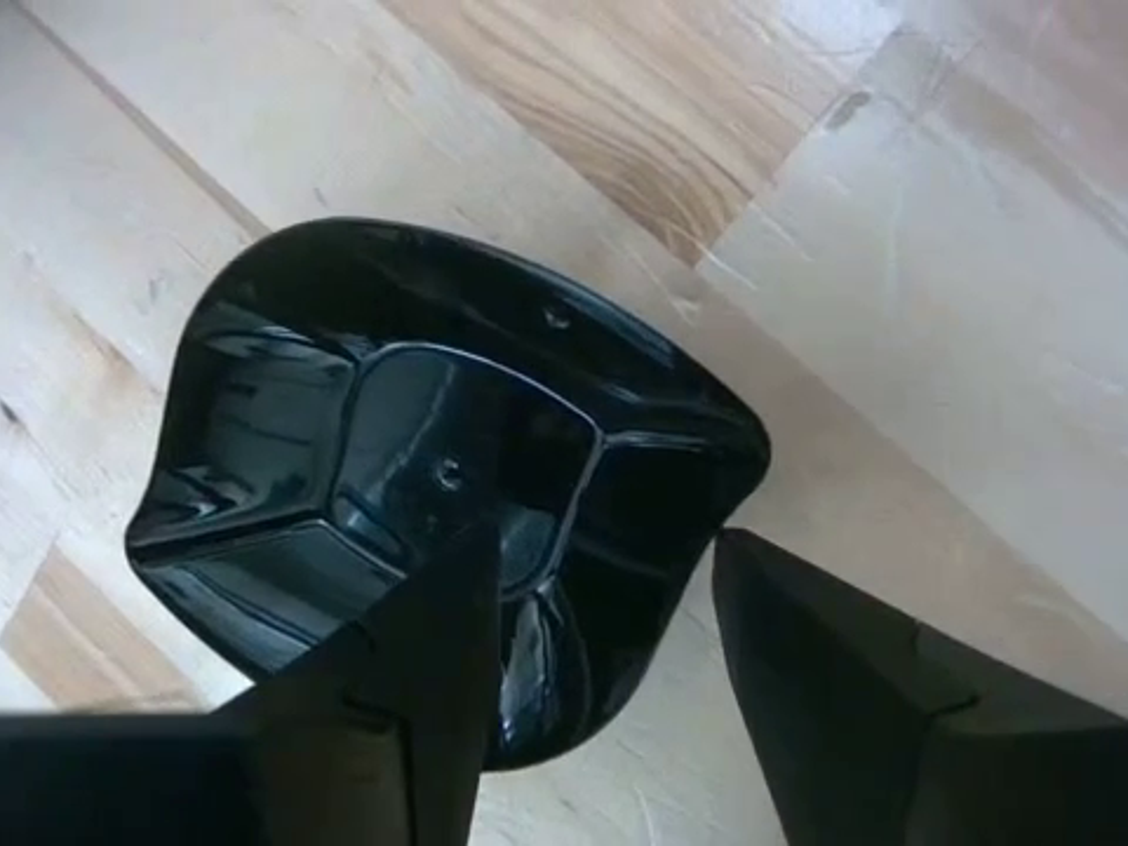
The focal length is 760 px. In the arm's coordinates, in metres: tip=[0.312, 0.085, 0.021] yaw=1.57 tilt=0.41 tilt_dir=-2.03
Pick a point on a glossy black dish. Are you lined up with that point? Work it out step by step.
Glossy black dish: pixel (428, 400)
Spot straight below the gripper: (608, 555)
Gap right in the image ≈ -0.024 m
Gap up in the image ≈ 0.023 m
Image right, in the arm's axes = (cos(yaw), sin(yaw)) = (cos(1.57), sin(1.57)) = (0.001, 1.000)
Image up, in the arm's axes = (-sin(yaw), cos(yaw)) = (-1.000, 0.001)
Move = gap right × image right + gap up × image up = -0.024 × (0.001, 1.000) + 0.023 × (-1.000, 0.001) = (-0.023, -0.024) m
Target = tip + move = (0.312, 0.085) + (-0.023, -0.024) = (0.289, 0.061) m
Length of the move = √((-0.023)² + (-0.024)²) = 0.033 m
Lined up (within 0.02 m)? 0.033 ≥ 0.02, so no
